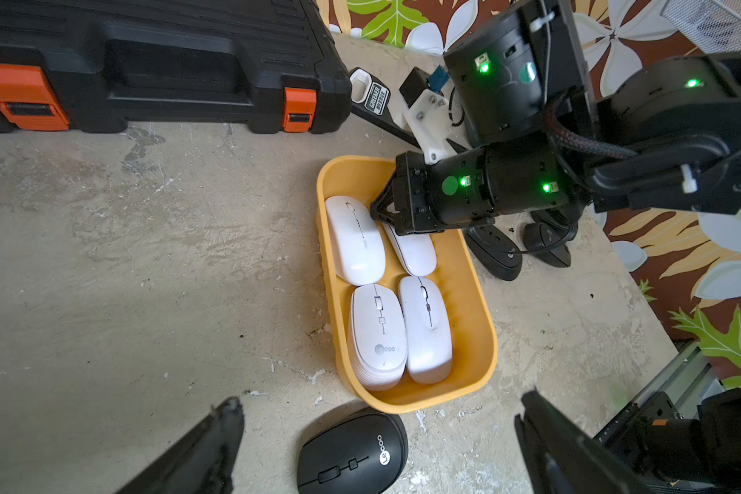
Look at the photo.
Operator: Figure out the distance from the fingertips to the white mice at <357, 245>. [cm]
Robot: 22.2
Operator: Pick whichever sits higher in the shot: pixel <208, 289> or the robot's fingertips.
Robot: pixel <208, 289>
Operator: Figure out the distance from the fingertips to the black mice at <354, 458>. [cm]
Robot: 17.3
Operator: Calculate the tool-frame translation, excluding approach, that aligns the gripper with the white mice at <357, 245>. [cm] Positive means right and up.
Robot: -3.2, -4.7
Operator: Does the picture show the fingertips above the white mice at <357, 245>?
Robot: no
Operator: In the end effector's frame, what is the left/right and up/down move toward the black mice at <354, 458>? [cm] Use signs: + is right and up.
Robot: -2.7, -15.5
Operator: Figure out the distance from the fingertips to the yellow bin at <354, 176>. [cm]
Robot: 27.9
